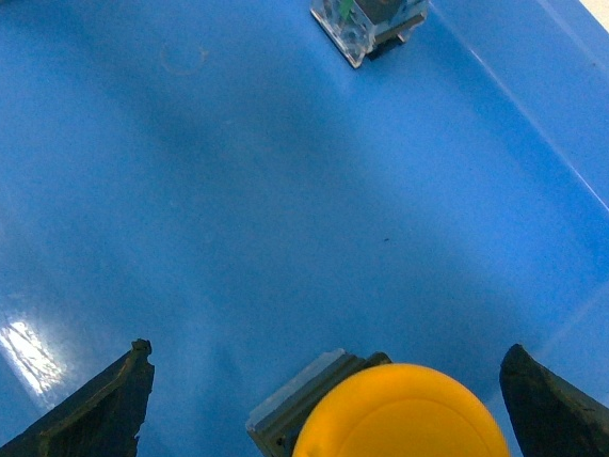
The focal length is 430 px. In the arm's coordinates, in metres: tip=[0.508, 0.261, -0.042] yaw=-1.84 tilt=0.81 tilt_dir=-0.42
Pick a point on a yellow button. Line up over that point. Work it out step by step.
Yellow button: pixel (400, 438)
Spot straight below the gripper: (326, 360)
Gap right in the image ≈ 0.005 m
Gap up in the image ≈ -0.013 m
Image right, in the arm's axes = (cos(yaw), sin(yaw)) = (cos(-1.84), sin(-1.84)) = (-0.266, -0.964)
Image up, in the arm's axes = (-sin(yaw), cos(yaw)) = (0.964, -0.266)
Move = gap right · image right + gap up · image up = 0.005 · (-0.266, -0.964) + (-0.013) · (0.964, -0.266) = (-0.014, -0.001) m
Goal = tip + move = (0.508, 0.261) + (-0.014, -0.001) = (0.494, 0.260) m
Distance to move = √((-0.014)² + (-0.001)²) = 0.014 m
Already lined up (within 0.02 m)? 0.014 < 0.02, so yes
